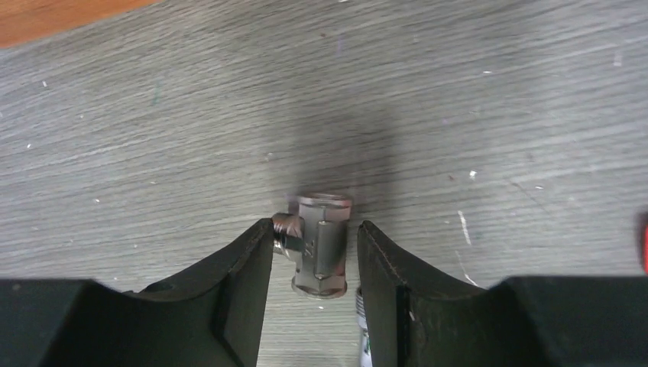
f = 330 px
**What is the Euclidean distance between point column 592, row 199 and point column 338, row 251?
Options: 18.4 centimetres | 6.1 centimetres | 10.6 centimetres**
10.6 centimetres

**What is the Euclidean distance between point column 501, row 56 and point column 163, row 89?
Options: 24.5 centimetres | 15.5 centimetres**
15.5 centimetres

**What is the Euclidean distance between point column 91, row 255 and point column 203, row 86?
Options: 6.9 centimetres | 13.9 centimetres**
13.9 centimetres

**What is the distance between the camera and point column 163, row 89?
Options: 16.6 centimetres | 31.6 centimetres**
16.6 centimetres

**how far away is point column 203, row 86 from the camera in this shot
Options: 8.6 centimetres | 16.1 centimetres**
16.1 centimetres

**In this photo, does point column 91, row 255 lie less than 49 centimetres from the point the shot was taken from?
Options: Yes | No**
Yes

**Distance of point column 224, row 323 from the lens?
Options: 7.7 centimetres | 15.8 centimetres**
7.7 centimetres

